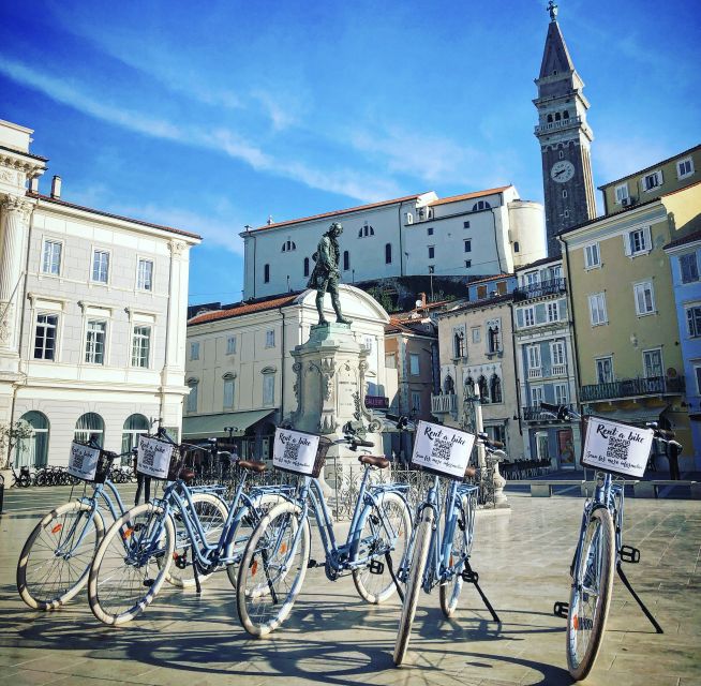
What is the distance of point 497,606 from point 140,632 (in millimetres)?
3070

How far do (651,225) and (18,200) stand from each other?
32408 mm

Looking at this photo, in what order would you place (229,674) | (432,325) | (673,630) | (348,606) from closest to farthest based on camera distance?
(229,674)
(673,630)
(348,606)
(432,325)

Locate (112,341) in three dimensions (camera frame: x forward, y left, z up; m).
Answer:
(29.47, 11.78, 0.08)

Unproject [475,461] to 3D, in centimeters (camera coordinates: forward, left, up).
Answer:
(1570, -329, -312)

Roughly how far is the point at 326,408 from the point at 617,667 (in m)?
9.61

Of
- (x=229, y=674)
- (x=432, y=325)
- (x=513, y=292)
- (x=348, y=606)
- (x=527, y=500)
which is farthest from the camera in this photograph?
(x=432, y=325)

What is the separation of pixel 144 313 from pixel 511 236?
53655 mm

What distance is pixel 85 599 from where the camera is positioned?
18.9 ft

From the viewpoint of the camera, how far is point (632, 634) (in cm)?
447

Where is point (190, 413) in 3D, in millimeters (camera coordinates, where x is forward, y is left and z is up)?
(44281, 11890, -5209)

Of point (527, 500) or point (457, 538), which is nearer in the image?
point (457, 538)

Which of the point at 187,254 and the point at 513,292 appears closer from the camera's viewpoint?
the point at 187,254

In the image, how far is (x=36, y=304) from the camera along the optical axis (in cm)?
2730

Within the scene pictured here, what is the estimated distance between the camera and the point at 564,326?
127 feet

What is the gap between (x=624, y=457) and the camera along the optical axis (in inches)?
173

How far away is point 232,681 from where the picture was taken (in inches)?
144

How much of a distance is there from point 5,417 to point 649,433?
26992mm

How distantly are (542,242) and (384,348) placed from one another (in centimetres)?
3750

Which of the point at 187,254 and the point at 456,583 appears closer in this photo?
the point at 456,583

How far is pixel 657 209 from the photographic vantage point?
32969 millimetres

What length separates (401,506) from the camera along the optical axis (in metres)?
6.04

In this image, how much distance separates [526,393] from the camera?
40.7 meters
